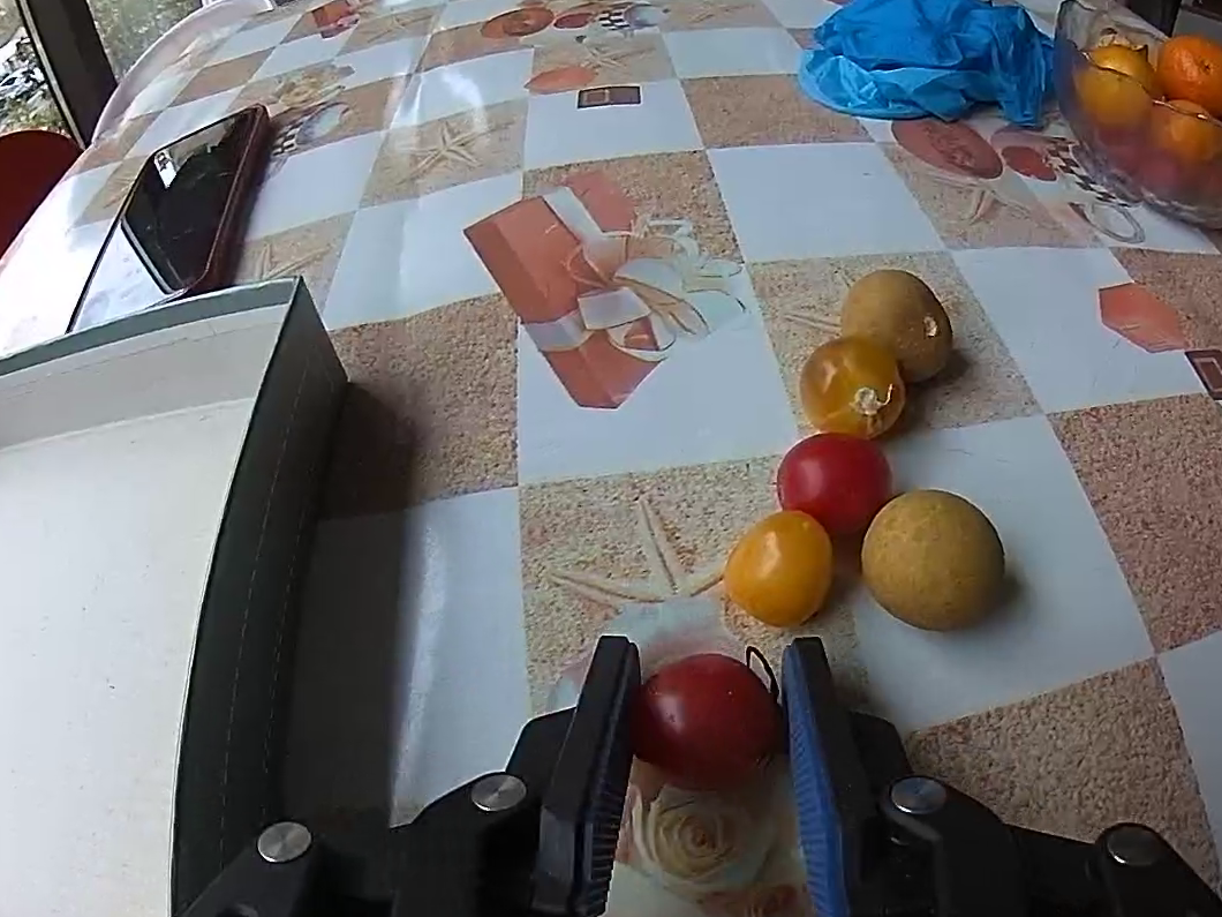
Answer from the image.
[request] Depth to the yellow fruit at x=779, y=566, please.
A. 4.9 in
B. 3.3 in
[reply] A
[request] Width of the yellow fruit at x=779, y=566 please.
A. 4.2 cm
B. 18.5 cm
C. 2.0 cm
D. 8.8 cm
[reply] C
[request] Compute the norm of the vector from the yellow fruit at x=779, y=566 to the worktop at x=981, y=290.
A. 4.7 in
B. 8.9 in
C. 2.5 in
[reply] A
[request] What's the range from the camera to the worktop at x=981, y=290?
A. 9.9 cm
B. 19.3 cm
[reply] B
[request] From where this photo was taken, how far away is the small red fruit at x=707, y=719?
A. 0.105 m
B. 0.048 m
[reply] A
